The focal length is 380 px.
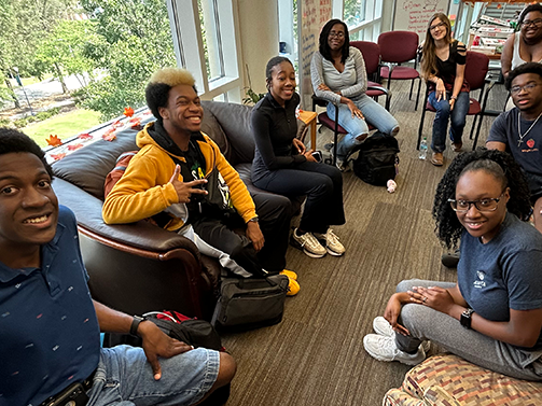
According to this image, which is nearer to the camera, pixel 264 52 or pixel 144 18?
pixel 144 18

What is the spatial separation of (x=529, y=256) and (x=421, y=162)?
9.37 feet

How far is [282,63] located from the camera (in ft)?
7.83

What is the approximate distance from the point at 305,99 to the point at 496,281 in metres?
3.63

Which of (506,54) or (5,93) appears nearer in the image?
(5,93)

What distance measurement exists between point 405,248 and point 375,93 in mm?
1925

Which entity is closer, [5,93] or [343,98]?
[5,93]

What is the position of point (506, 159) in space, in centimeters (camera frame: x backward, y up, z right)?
(-132, 15, 85)

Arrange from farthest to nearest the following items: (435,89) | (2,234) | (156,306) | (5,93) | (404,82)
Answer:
(404,82), (435,89), (5,93), (156,306), (2,234)

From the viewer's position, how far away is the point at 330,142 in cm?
416

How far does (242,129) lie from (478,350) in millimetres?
2056

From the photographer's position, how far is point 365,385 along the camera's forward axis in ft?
5.61

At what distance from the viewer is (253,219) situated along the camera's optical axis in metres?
2.13

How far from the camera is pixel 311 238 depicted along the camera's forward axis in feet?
8.61

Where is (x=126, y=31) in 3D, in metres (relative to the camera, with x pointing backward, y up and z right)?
(-2.89, 1.24, -1.03)

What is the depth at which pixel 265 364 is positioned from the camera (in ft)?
6.04

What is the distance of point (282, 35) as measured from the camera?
14.2ft

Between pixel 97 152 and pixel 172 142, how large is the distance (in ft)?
2.00

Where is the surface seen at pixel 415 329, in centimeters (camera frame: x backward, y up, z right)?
(-142, -49, 56)

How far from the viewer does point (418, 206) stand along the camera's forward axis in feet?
10.0

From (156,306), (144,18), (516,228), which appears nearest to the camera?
(516,228)

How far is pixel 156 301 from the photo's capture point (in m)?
1.77

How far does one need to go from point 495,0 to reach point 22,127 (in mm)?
6729
